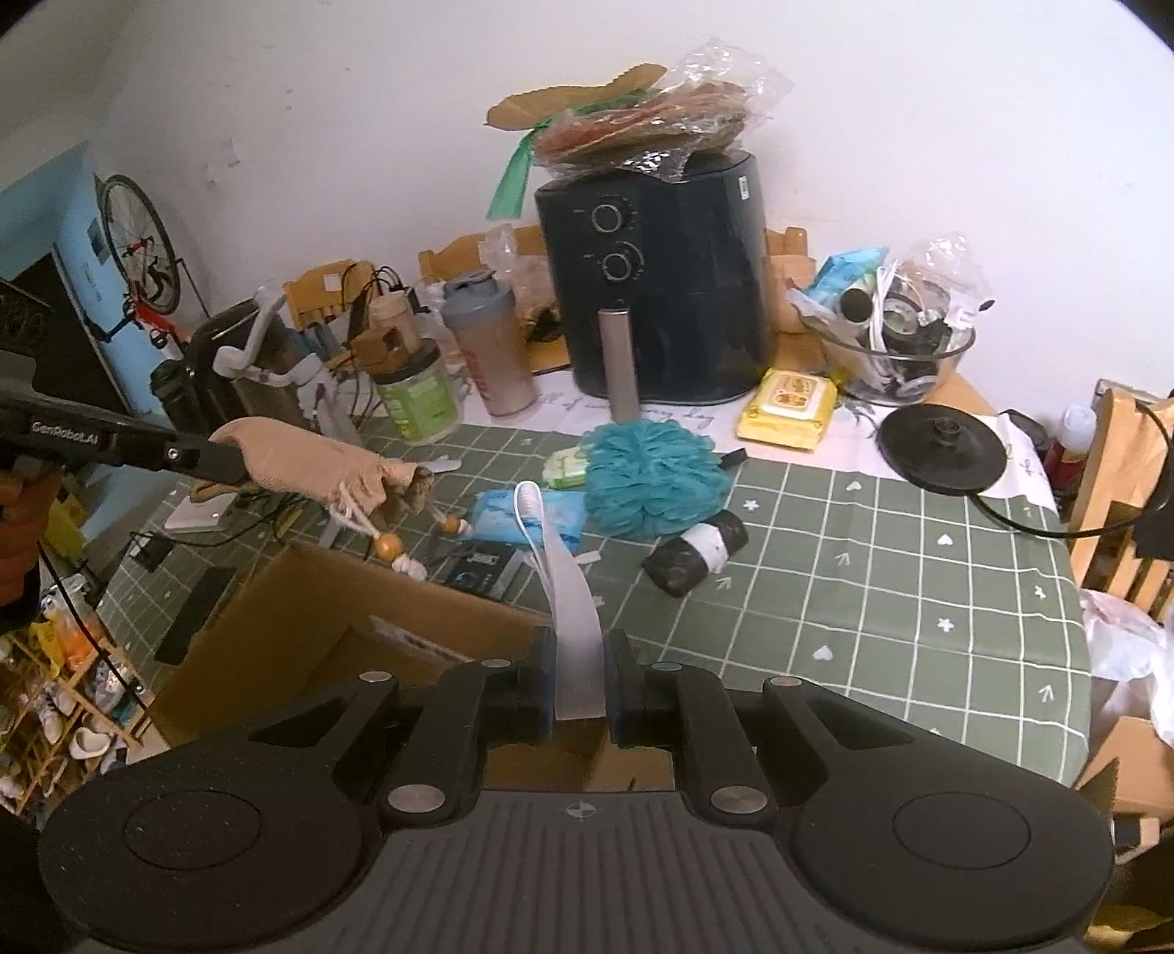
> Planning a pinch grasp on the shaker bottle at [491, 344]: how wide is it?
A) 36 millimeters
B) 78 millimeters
B)
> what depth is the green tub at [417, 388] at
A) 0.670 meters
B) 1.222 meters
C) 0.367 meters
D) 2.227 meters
A)
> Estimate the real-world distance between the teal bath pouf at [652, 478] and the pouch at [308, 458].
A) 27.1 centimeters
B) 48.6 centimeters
A)
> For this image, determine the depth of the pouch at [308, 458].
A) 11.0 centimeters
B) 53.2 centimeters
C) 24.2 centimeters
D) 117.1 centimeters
C)
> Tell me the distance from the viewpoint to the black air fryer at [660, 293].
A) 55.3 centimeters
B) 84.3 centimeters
A)
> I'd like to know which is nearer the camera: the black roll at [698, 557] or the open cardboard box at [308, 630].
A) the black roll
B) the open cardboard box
B)
